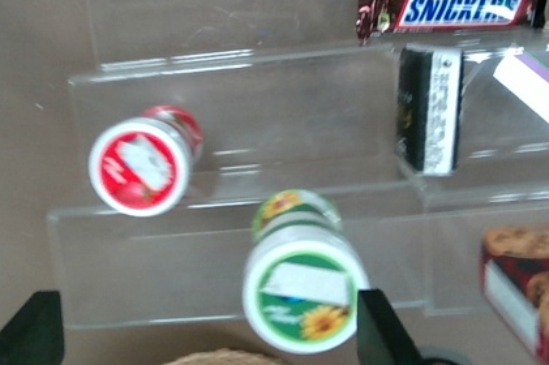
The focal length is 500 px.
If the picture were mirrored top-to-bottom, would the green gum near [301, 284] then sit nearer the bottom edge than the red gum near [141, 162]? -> no
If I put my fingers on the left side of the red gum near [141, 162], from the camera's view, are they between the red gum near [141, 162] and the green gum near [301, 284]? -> no
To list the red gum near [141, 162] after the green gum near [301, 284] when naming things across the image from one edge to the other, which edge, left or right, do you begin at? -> right
